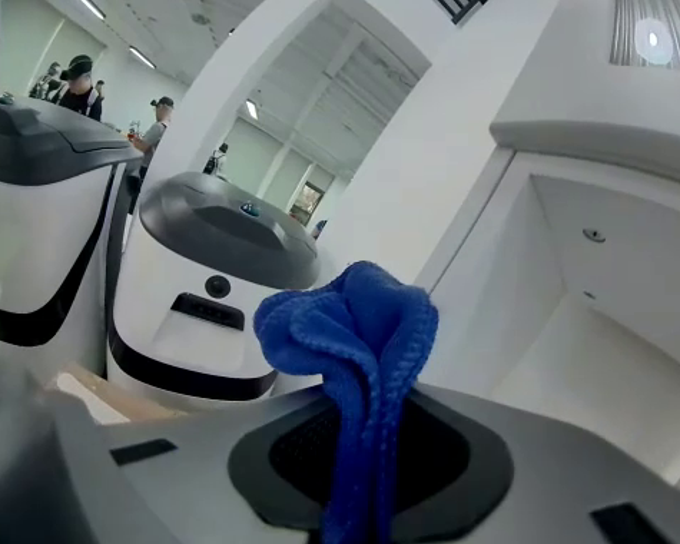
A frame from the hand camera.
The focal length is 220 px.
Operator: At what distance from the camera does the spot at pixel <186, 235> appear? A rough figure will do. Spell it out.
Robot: Four hundred four millimetres.
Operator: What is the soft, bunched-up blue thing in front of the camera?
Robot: A blue cloth
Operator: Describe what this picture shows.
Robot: A bunched blue cloth stands up in front of a gripper, with white and grey machines, a white structure and people in a bright room behind it.
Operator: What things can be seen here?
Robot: A blue cloth, part of a dark grey gripper, white machines with grey tops, a white structure with a recess, ceiling lights and some people.
